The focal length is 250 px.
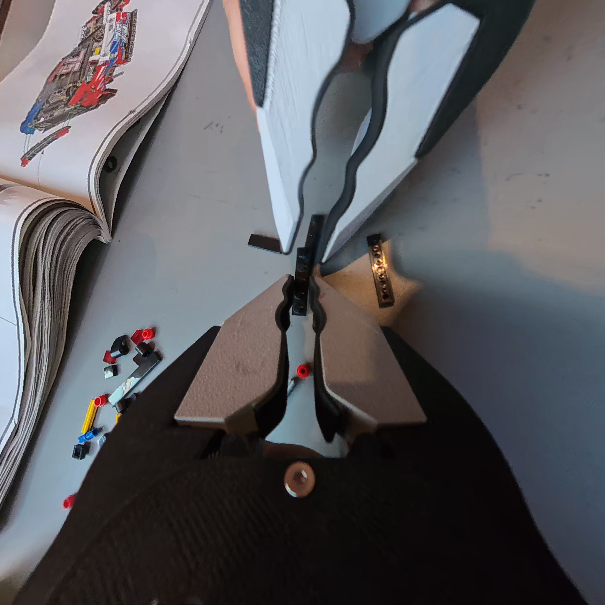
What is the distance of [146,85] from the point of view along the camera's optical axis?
20.3cm

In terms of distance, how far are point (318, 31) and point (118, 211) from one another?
194mm

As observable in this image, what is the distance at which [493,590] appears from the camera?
0.038 meters

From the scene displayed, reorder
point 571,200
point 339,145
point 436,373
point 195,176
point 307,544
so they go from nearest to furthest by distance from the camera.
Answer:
1. point 307,544
2. point 436,373
3. point 571,200
4. point 339,145
5. point 195,176

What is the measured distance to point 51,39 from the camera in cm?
25.3

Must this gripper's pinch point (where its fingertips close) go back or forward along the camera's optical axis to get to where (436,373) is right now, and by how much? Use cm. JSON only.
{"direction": "back", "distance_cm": 7.5}

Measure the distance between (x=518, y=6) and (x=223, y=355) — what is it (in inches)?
5.69

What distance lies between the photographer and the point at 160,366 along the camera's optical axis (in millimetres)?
173

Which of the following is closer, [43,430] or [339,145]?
[339,145]

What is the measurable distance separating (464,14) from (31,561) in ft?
1.227

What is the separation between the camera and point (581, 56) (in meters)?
0.134

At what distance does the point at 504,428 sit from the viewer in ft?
0.395

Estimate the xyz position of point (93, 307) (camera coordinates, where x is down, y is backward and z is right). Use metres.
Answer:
(0.004, -0.195, -0.161)

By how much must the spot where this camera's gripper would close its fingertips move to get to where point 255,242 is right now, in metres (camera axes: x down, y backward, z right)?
(-0.024, -0.012, -0.030)

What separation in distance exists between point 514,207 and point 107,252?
0.893ft

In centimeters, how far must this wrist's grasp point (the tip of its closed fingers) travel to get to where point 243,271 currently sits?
4.2

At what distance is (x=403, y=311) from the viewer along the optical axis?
13.9cm

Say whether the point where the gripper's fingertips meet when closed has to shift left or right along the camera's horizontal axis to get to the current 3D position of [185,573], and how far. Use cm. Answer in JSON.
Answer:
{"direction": "left", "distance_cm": 1.8}

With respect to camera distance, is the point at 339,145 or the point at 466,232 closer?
the point at 466,232

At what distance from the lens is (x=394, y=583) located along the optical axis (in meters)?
0.038

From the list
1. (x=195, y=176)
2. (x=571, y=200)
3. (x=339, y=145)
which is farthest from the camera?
(x=195, y=176)

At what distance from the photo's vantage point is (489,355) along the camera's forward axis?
12.6cm

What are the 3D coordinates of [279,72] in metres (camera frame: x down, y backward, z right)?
(-0.081, -0.089, -0.008)

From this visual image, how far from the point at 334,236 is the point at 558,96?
0.468ft

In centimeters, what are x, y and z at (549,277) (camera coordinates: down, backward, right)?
(-1.2, -12.5, 12.1)

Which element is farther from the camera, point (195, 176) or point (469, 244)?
point (195, 176)

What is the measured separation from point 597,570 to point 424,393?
12.8 centimetres
